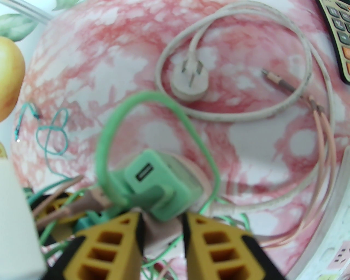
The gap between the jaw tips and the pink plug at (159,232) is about 0.015 meters.
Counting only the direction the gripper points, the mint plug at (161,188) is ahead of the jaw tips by 0.013 meters.
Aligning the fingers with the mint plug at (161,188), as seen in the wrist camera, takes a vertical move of 0.015 meters up.
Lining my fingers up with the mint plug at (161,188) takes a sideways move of 0.004 meters left.
